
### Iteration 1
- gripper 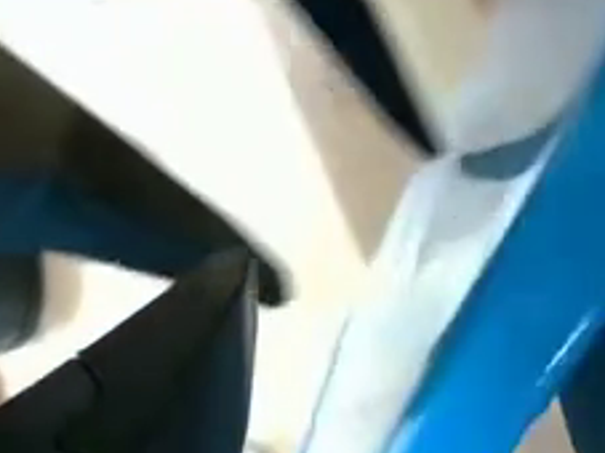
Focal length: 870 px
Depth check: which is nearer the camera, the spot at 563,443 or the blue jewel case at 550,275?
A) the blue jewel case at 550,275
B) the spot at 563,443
A)


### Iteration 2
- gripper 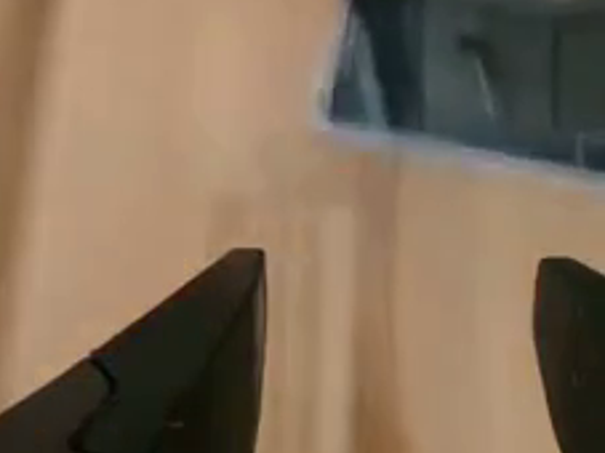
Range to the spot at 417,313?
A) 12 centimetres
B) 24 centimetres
B)

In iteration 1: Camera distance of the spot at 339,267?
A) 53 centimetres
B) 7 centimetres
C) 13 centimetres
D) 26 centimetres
D)

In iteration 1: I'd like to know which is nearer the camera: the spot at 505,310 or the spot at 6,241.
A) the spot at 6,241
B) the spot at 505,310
B)

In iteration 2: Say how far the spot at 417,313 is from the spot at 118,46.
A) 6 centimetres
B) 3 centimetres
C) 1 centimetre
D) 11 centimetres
D)

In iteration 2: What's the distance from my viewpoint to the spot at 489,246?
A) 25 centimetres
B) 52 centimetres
A)

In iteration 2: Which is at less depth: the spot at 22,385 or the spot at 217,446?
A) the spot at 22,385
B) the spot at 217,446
B)

